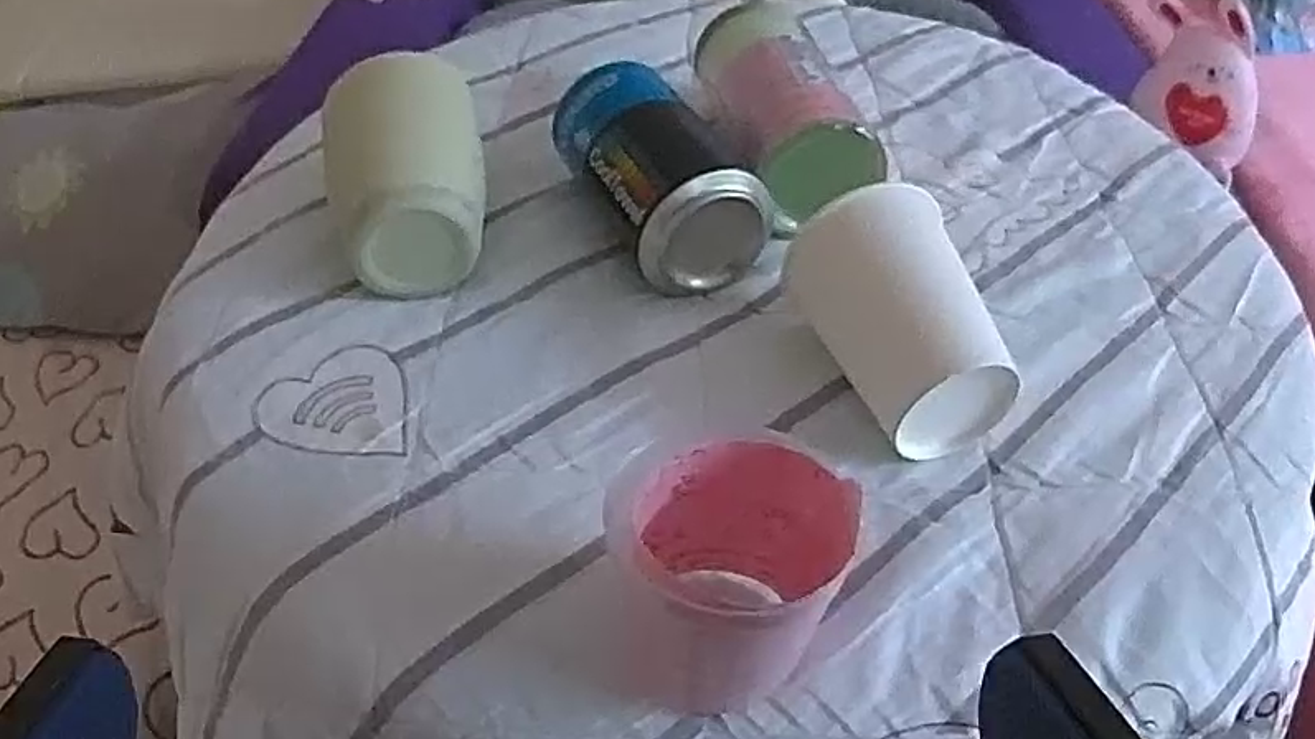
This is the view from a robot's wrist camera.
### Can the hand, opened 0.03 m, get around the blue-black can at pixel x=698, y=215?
No.

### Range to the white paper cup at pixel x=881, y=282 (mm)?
~353 mm.

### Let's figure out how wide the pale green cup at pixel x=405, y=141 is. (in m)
~0.068 m.

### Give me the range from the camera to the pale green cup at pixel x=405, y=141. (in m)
~0.435 m.

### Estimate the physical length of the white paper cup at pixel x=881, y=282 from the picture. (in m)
~0.105 m.

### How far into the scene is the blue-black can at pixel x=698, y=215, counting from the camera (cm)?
~41.0 cm.

